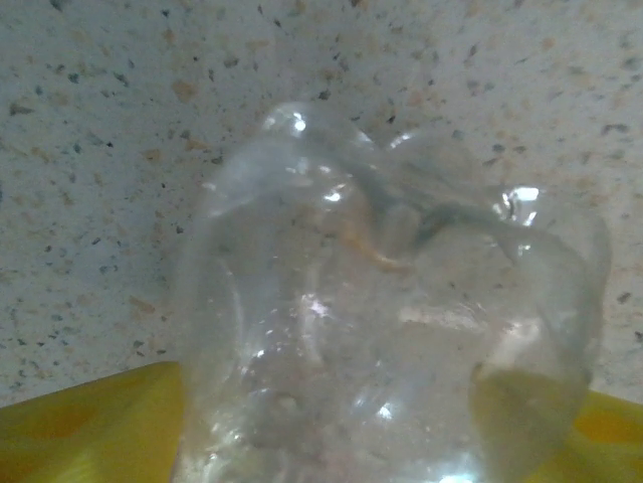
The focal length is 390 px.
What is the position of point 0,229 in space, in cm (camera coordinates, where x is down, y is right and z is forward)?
(-0.3, -8.5, 10.3)

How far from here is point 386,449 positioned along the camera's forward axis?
10.2 centimetres

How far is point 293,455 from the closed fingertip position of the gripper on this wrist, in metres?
0.025

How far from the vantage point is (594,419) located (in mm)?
69

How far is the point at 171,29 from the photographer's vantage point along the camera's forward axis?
0.081 m

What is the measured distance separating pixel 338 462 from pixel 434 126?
8.8 cm

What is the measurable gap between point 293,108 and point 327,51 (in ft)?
0.044

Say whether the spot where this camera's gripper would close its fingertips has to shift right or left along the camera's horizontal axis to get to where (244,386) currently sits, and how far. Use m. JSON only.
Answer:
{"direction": "left", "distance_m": 0.021}

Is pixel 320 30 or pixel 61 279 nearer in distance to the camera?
pixel 320 30

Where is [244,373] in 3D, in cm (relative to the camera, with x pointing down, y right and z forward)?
(3.4, -1.9, 9.9)

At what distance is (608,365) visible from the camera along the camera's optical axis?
113mm

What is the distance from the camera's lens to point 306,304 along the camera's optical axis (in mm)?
94

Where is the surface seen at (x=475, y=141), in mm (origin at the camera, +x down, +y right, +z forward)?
(-22, 35, 88)

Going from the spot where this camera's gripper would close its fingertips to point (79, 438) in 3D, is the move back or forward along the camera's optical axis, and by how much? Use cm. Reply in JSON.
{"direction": "back", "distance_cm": 3.4}

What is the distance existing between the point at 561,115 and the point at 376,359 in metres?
0.070

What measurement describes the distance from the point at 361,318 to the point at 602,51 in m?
0.076

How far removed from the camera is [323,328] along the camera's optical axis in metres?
0.095

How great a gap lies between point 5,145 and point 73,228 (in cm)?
2.4

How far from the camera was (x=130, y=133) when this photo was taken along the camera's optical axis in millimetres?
90

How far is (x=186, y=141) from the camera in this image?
9.0cm

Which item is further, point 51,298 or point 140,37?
point 51,298

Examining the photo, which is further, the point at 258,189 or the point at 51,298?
the point at 51,298

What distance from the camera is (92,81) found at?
86 millimetres

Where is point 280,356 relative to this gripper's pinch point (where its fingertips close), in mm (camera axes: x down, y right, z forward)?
(-6, -11, 4)

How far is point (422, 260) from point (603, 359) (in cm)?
6.9
